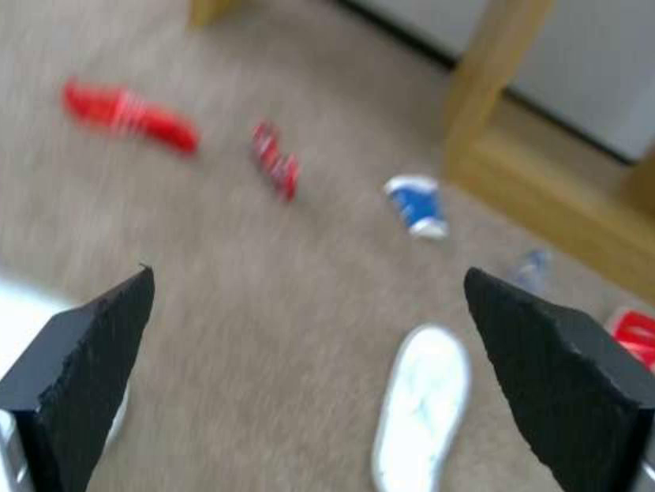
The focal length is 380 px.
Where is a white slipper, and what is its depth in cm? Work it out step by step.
Position in the image: (430, 377)
Endpoints: (381, 414), (454, 433)
Size in the image = √((454 − 381)² + (433 − 414)²) = 75 px
True size ≈ 10.2 cm
Distance = focal length × true size ÷ size in the image = 380 × 10.2 ÷ 75 = 51.7 cm
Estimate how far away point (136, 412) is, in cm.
40.7
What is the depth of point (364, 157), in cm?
84.3
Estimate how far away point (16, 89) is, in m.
0.62
